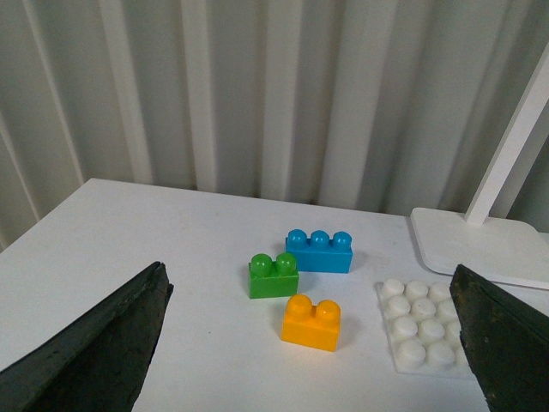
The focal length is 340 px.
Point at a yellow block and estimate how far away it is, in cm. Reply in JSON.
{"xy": [310, 323], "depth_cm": 38.4}
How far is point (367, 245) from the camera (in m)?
0.576
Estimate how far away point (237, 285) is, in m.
0.478
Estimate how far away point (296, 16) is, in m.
0.527
